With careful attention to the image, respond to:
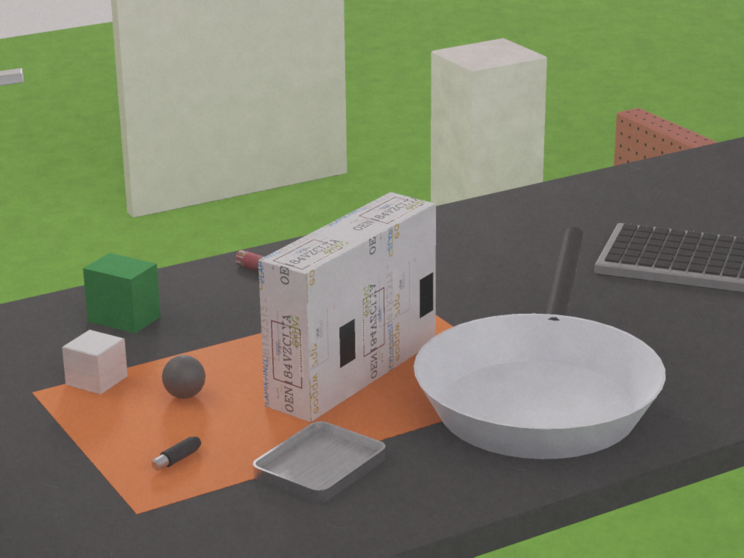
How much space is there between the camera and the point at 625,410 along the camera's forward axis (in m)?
1.62

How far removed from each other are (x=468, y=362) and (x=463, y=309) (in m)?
0.15

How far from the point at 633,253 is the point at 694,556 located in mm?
1274

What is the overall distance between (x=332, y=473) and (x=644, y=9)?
5.19 meters

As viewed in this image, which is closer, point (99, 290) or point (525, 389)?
point (525, 389)

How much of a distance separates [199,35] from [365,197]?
647 millimetres

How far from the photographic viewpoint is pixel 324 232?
64.34 inches

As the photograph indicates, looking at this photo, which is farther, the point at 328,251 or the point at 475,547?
the point at 328,251

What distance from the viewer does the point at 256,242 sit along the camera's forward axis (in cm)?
440.5

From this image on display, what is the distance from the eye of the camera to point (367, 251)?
1.62 meters

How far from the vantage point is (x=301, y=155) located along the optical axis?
4.76 m

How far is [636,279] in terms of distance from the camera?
1906 mm

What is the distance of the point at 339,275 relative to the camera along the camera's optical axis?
1.59 meters

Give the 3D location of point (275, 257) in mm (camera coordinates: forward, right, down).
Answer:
(1581, -90, -20)

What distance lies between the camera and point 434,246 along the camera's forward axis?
1720mm

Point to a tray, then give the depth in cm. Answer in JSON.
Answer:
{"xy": [319, 461], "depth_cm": 153.8}

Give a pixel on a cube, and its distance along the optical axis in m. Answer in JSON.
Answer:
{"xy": [94, 362], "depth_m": 1.653}

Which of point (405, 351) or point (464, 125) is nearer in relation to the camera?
point (405, 351)

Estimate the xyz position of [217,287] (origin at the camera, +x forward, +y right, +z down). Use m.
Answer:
(1.900, -0.174, 0.009)
